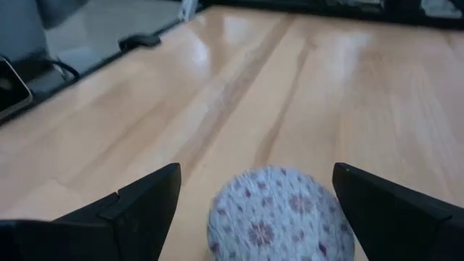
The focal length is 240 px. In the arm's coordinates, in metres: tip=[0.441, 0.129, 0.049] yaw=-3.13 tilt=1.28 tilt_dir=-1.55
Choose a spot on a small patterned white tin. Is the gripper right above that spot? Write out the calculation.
Small patterned white tin: pixel (279, 213)
Going straight down, the gripper lands at: (252, 226)
Error right in the picture ≈ 0.008 m
Error up in the picture ≈ -0.022 m, after correcting for the viewing angle (in raw pixels, the point is above the landing spot)
Picture right, in the arm's axes = (cos(yaw), sin(yaw)) = (cos(-3.13), sin(-3.13)) = (-1.000, -0.012)
Picture up, in the arm's axes = (-sin(yaw), cos(yaw)) = (0.012, -1.000)
Move = error right · picture right + error up · picture up = 0.008 · (-1.000, -0.012) + (-0.022) · (0.012, -1.000) = (-0.008, 0.022) m
New position = tip + move = (0.441, 0.129) + (-0.008, 0.022) = (0.433, 0.151) m
Length of the move = √((-0.008)² + 0.022²) = 0.023 m
Lined up (within 0.02 m)? 0.023 ≥ 0.02, so no
